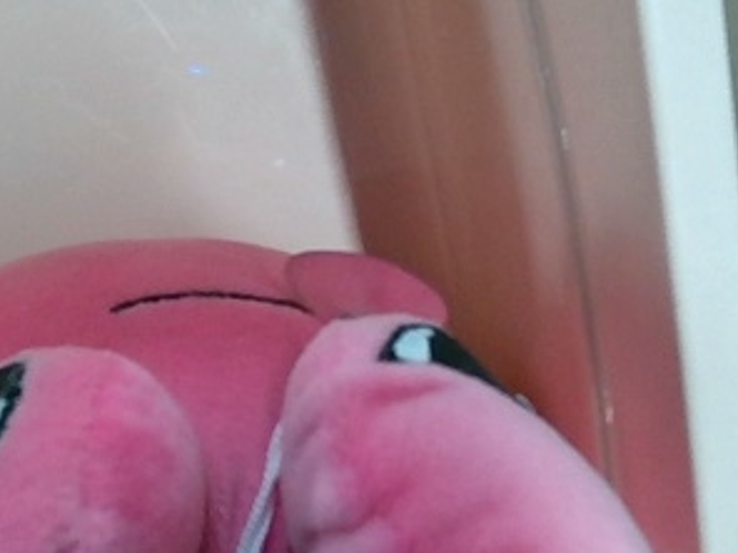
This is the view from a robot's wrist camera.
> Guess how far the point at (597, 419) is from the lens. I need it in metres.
0.192m
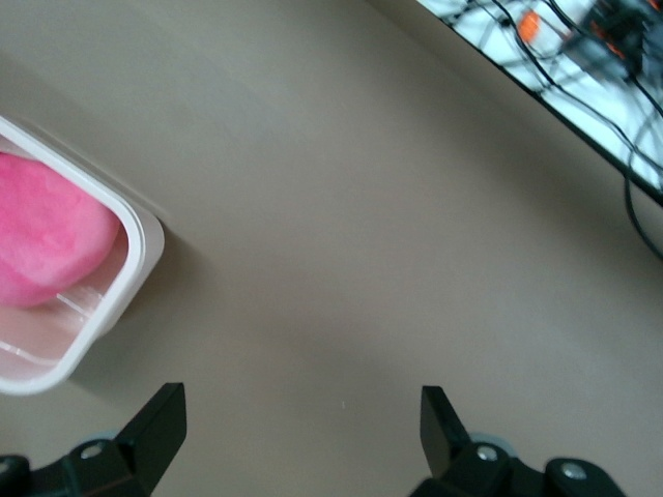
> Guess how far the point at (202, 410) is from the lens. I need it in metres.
0.565m
